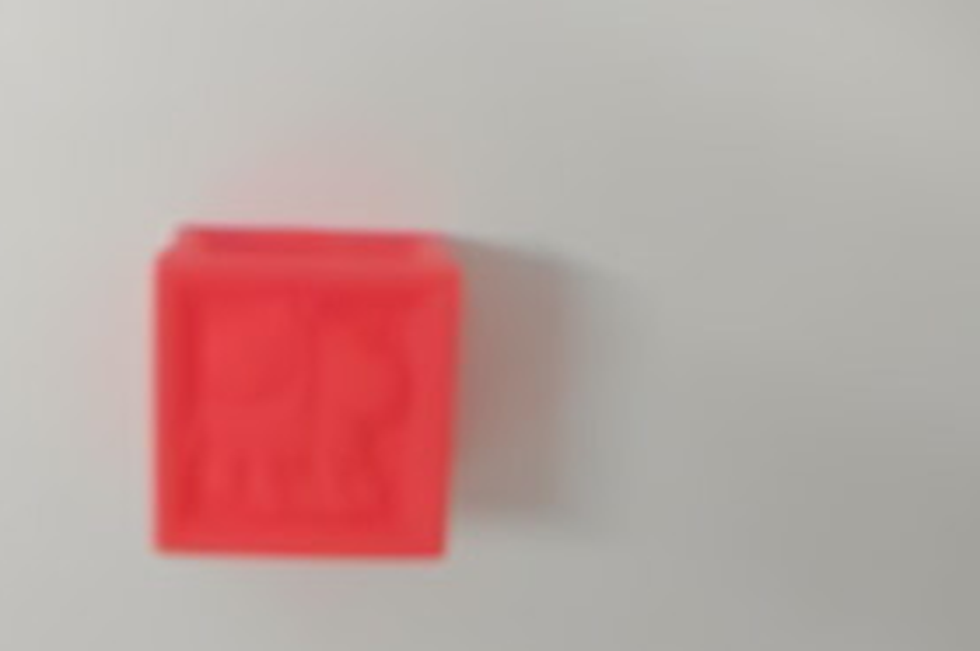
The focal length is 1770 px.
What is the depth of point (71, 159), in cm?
35.2
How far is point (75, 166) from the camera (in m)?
0.353
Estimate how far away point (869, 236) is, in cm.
35.8
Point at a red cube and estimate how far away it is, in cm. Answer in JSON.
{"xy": [306, 348], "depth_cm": 31.3}
